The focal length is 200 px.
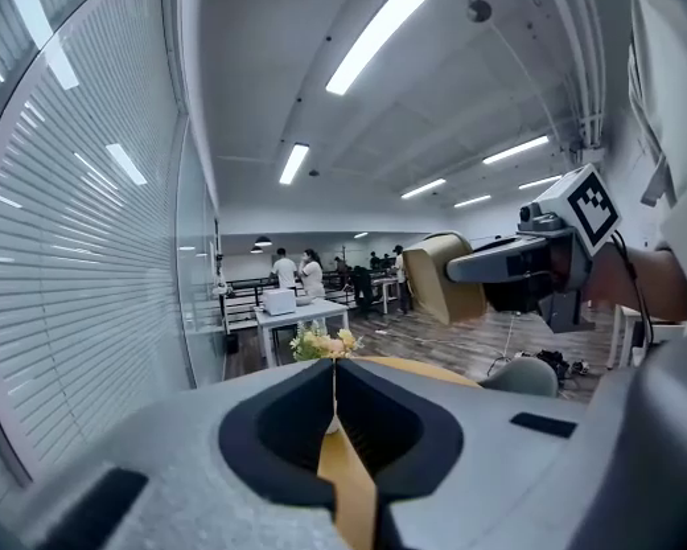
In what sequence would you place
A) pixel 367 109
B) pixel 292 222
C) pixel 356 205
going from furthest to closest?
pixel 356 205 → pixel 292 222 → pixel 367 109

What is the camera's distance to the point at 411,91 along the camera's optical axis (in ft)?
7.450

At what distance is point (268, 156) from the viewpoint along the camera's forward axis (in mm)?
3489

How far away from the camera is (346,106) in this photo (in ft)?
8.390

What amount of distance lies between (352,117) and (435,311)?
3.733 metres

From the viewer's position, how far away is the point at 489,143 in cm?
344.7

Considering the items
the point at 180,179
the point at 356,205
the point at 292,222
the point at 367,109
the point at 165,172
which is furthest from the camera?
the point at 356,205

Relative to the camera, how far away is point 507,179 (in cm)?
486.8

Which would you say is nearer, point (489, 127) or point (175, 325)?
point (175, 325)

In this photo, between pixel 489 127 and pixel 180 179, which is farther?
pixel 489 127

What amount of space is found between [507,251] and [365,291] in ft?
14.220

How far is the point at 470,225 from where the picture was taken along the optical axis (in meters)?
6.338

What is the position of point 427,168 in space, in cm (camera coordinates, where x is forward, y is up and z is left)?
(478.7, 285.1, -230.7)

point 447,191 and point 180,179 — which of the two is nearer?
point 180,179

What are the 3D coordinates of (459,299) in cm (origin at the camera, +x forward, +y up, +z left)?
(21.9, -3.0, -13.6)

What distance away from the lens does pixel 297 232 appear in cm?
464.8

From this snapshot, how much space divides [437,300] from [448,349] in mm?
2752

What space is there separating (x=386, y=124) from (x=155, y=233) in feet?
12.800

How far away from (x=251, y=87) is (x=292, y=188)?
266.7 cm

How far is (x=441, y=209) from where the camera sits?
20.854ft

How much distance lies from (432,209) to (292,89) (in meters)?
5.673

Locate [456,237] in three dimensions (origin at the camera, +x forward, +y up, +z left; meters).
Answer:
(0.217, 0.043, -0.134)

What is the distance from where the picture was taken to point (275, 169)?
400.5 centimetres
